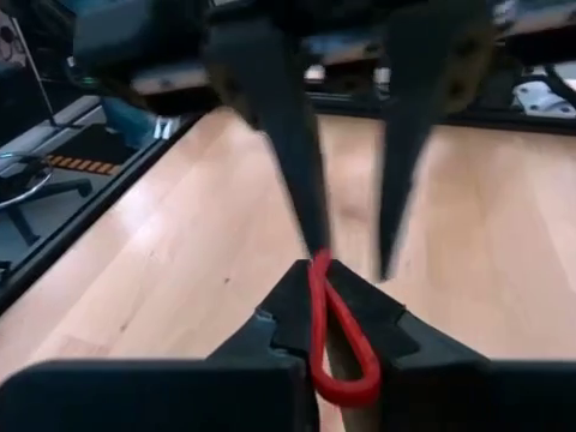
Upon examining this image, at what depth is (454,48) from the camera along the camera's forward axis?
107 millimetres

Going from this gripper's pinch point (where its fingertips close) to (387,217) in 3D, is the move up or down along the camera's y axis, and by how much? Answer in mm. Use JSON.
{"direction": "up", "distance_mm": 18}

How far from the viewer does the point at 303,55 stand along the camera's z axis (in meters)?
0.137

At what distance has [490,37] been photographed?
108 mm

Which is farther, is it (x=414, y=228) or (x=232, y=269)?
(x=414, y=228)

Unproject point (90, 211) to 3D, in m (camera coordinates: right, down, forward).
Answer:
(-0.178, -0.004, 0.346)

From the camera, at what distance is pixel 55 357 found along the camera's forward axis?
23.4cm

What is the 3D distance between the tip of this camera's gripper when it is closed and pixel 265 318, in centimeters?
3.9

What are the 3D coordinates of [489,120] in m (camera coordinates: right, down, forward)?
(0.232, -0.110, 0.459)

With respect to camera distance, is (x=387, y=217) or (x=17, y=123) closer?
(x=387, y=217)

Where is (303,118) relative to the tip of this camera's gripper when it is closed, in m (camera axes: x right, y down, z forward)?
(-0.002, -0.049, 0.011)

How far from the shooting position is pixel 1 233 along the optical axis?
152.4 cm

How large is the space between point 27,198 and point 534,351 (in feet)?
6.279

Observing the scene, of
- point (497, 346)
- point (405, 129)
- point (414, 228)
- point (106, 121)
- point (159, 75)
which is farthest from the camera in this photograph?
point (106, 121)

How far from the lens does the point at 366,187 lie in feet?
1.224

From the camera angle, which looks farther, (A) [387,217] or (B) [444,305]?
(B) [444,305]

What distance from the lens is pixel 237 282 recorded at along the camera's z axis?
11.05 inches

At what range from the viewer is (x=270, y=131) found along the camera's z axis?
0.402 feet

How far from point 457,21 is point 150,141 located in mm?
400

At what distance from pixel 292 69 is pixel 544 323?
23.5cm

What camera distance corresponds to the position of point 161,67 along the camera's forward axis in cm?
14.0

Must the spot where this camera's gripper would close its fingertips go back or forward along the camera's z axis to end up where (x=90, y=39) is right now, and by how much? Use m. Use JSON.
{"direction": "forward", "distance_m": 0.020}

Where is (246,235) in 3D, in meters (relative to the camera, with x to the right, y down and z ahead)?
(-0.034, 0.016, 0.321)

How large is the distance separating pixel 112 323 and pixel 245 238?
117mm

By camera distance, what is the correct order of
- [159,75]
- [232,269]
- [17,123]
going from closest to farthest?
[159,75] → [232,269] → [17,123]

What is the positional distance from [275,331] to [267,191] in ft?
1.012

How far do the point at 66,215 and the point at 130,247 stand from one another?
0.267 ft
